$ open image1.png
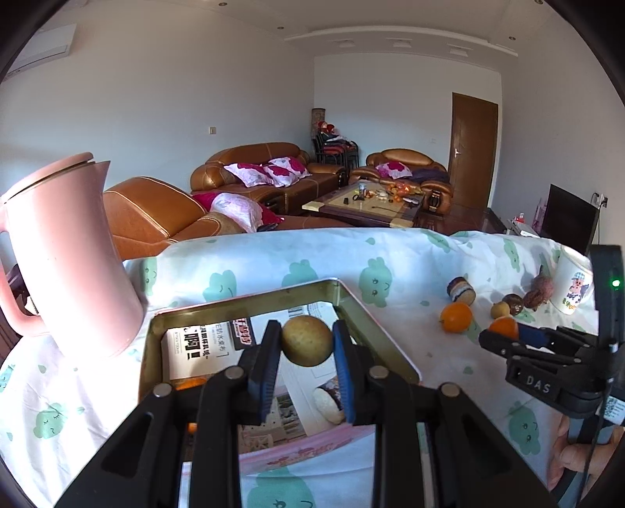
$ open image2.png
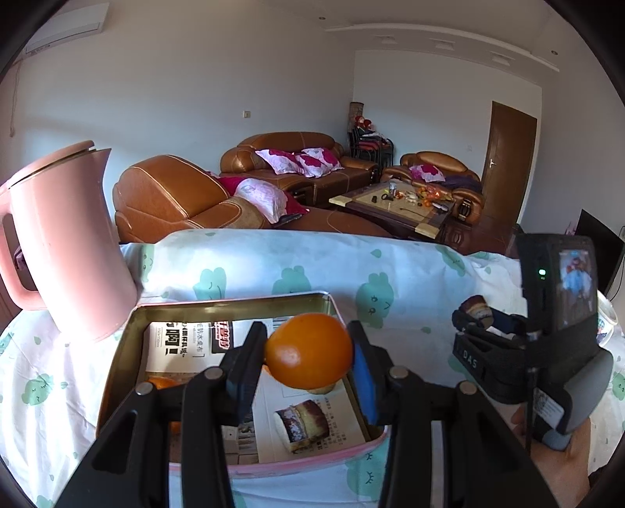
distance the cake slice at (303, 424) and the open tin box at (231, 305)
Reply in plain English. Looks like 0.128 meters.
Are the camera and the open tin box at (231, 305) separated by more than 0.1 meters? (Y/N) Y.
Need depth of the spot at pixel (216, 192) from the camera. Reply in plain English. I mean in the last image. Close to 1.025 meters.
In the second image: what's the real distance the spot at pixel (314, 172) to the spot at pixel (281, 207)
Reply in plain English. Around 1.314 meters.
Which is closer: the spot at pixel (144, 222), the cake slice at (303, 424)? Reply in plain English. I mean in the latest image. The cake slice at (303, 424) is nearer.
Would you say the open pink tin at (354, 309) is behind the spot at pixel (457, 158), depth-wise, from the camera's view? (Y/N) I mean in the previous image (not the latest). N.
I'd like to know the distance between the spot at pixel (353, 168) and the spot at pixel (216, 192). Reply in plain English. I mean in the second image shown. Looks like 2.550 meters.
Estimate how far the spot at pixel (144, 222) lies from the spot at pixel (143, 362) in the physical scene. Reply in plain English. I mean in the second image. Just about 1.251 meters.
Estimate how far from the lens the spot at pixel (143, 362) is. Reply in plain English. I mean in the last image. 0.184 meters.
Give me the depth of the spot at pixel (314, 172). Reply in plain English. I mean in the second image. The camera is 2.400 meters from the spot at pixel (314, 172).
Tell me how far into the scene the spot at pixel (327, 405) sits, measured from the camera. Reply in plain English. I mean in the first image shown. 0.151 meters, roughly.
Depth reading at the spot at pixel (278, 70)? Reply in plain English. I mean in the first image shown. The depth is 2.763 meters.
